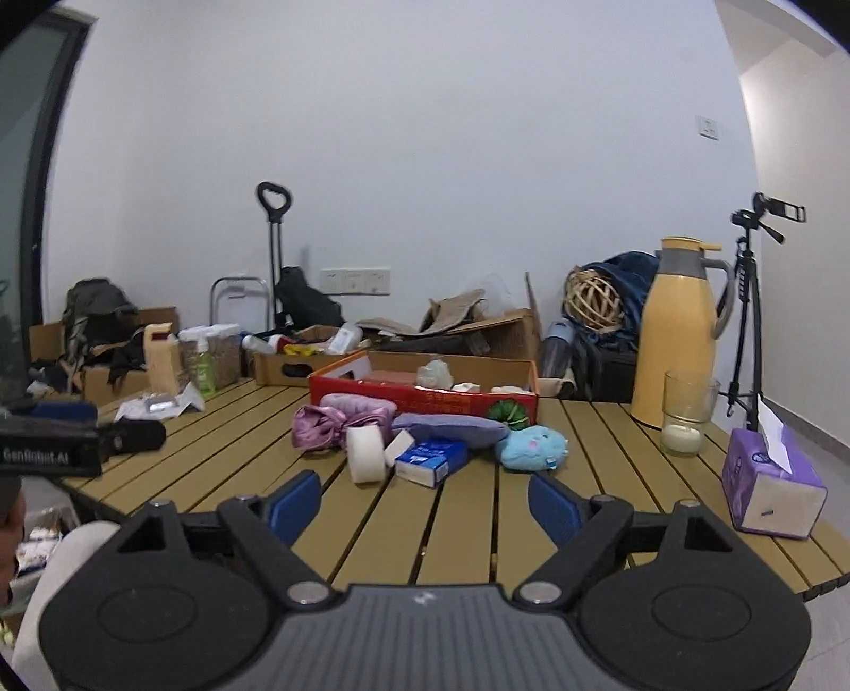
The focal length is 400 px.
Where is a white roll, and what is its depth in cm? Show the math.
Location: (364, 442)
Endpoints: (362, 427), (368, 482)
Size in pixels = sqrt((368 - 362)^2 + (482 - 427)^2) = 55 px
Real size: about 5.8 cm
Distance from the camera = focal length * real size / size in pixels = 400 * 5.8 / 55 = 42.2 cm
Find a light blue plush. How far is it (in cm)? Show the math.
Location: (538, 447)
Endpoints: (495, 452), (567, 444)
Size in pixels = sqrt((567 - 495)^2 + (452 - 444)^2) = 72 px
Real size: about 8.3 cm
Distance from the camera = focal length * real size / size in pixels = 400 * 8.3 / 72 = 46.1 cm
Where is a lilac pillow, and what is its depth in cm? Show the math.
Location: (479, 432)
Endpoints: (392, 422), (505, 436)
Size in pixels = sqrt((505 - 392)^2 + (436 - 422)^2) = 114 px
Real size: about 13.6 cm
Distance from the camera = focal length * real size / size in pixels = 400 * 13.6 / 114 = 47.7 cm
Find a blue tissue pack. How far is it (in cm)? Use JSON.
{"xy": [426, 464], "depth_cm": 40.9}
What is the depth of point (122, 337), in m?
1.311
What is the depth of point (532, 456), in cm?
42.2
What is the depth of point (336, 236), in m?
1.279
